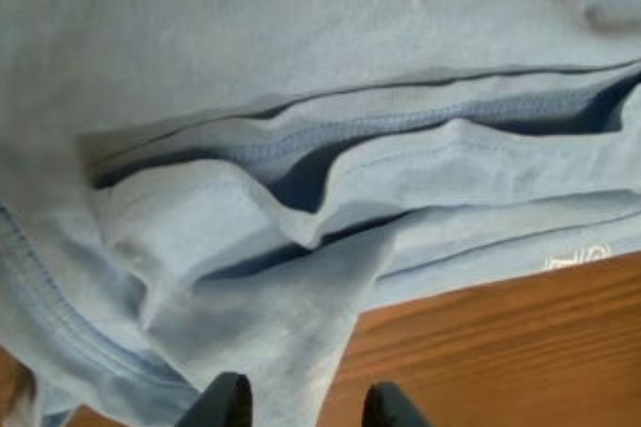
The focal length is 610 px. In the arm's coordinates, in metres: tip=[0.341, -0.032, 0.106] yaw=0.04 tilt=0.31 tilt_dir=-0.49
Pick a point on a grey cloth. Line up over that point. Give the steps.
Grey cloth: at (231, 133)
Spot straight below the gripper: (219, 122)
Offset right in the image ≈ 0.003 m
Offset up in the image ≈ -0.004 m
Image right, in the arm's axes = (cos(yaw), sin(yaw)) = (cos(0.04), sin(0.04)) = (0.999, 0.040)
Image up, in the arm's axes = (-sin(yaw), cos(yaw)) = (-0.040, 0.999)
Move = offset right * image right + offset up * image up = 0.003 * (0.999, 0.040) + (-0.004) * (-0.040, 0.999) = (0.003, -0.004) m
Target = tip + move = (0.341, -0.032) + (0.003, -0.004) = (0.344, -0.036) m
Distance to move = sqrt(0.003^2 + (-0.004)^2) = 0.005 m
Lined up already (within 0.02 m)? 0.005 < 0.02, so yes
